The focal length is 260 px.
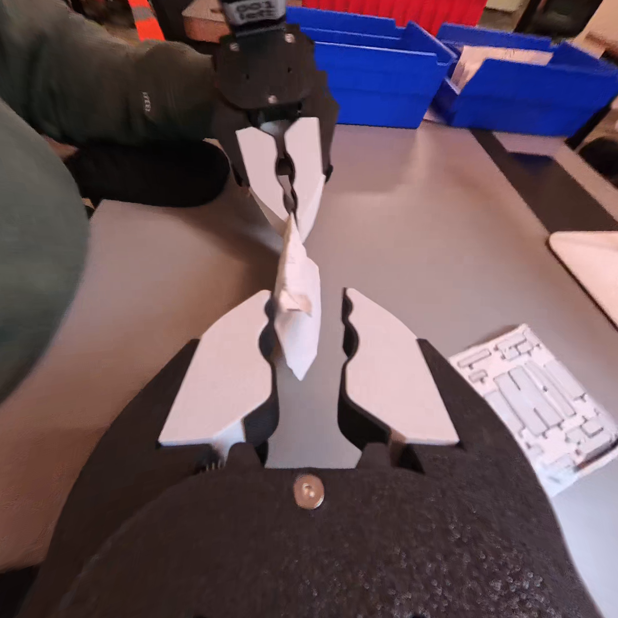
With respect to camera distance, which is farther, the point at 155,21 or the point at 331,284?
the point at 155,21

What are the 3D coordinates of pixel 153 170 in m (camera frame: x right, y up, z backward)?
(-0.178, 0.158, -0.296)

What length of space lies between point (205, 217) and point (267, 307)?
0.23m

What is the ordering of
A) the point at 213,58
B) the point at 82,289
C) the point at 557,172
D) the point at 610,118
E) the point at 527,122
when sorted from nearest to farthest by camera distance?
the point at 213,58
the point at 82,289
the point at 557,172
the point at 527,122
the point at 610,118

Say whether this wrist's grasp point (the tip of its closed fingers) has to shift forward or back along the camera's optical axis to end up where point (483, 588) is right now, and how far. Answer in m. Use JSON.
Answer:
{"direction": "back", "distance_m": 0.106}

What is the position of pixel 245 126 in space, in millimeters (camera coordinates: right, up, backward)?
(-48, 138, -197)

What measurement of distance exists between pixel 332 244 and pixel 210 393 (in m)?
0.24

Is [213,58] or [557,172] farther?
[557,172]

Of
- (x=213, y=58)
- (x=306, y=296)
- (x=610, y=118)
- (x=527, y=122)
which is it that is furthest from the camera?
(x=610, y=118)

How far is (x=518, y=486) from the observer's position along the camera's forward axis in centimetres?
5.4

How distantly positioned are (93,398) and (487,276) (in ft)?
1.25

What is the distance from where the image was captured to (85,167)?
0.29 m

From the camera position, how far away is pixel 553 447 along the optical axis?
0.637 ft

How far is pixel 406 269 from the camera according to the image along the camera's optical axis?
0.28m

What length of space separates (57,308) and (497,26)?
776.8 centimetres

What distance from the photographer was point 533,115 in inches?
19.20

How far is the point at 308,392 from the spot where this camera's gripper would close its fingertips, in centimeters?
9.2

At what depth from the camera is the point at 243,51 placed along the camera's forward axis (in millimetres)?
185

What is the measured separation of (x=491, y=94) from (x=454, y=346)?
0.50 metres

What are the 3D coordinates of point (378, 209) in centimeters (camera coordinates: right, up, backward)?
(9.0, 12.9, -33.6)

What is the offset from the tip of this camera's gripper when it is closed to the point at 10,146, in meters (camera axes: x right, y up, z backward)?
(-0.222, 0.113, -0.049)

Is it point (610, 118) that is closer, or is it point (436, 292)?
point (436, 292)

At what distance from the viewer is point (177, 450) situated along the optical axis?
0.06 meters

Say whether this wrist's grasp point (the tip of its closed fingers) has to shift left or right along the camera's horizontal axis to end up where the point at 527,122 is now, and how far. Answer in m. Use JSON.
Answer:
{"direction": "right", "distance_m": 0.421}

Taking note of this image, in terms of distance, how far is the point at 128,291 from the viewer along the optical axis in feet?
0.76

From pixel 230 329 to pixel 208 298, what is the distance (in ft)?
0.50

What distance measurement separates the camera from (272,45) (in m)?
0.18
